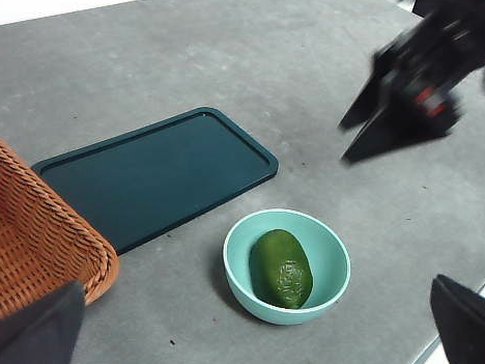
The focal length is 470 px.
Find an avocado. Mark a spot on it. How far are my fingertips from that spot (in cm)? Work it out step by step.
Where the fingertips would meet: at (263, 290), depth ≈ 12.3 cm
Avocado: at (280, 271), depth ≈ 44.3 cm
Ahead = object depth − fingertip depth = 44.3 − 12.3 = 32.0 cm
Right of the fingertips ≈ 1.8 cm
Down from the fingertips ≈ 5.8 cm
Total distance = √(ahead² + right² + down²) = √(32.0² + 1.8² + 5.8²) = 32.6 cm
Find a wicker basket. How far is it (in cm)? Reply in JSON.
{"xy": [40, 247], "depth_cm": 44.8}
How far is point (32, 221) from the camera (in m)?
0.451
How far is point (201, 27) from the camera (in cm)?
88.3
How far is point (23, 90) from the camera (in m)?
0.656
